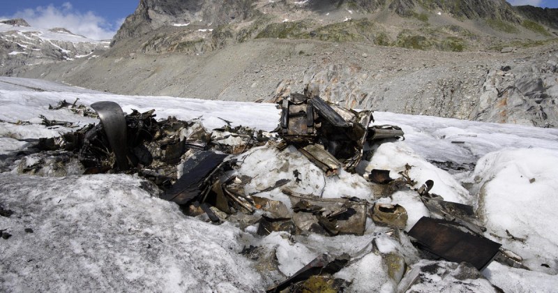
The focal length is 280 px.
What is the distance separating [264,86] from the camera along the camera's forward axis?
30969mm

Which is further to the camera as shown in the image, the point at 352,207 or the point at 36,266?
the point at 352,207

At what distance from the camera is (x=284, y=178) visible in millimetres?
5578

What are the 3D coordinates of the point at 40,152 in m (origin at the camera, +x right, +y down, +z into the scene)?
(-5.36, 0.13, 6.39)

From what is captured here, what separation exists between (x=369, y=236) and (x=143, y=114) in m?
6.56

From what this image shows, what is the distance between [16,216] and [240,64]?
122 feet

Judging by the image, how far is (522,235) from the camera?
4121 mm

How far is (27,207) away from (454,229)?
575 cm

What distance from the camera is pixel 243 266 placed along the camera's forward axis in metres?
3.33

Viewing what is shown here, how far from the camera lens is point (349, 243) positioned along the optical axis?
3.97 m

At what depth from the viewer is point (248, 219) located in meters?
4.57

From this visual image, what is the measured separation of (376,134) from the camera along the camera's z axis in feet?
21.8

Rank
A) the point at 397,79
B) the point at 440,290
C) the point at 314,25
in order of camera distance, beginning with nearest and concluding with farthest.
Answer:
the point at 440,290, the point at 397,79, the point at 314,25

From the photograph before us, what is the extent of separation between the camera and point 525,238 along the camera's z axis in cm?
407

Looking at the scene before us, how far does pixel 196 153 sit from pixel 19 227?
3641mm

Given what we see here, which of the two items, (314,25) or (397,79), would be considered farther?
(314,25)

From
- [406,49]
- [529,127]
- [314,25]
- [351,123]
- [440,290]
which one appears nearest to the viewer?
[440,290]

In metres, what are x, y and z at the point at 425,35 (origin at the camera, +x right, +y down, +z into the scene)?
(23.81, -18.13, 46.41)

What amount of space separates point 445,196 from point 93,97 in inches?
699

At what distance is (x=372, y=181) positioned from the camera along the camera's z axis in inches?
226

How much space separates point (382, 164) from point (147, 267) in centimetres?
510

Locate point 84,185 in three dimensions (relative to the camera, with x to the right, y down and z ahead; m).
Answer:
(-3.01, 0.60, 4.39)

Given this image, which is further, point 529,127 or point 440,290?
point 529,127
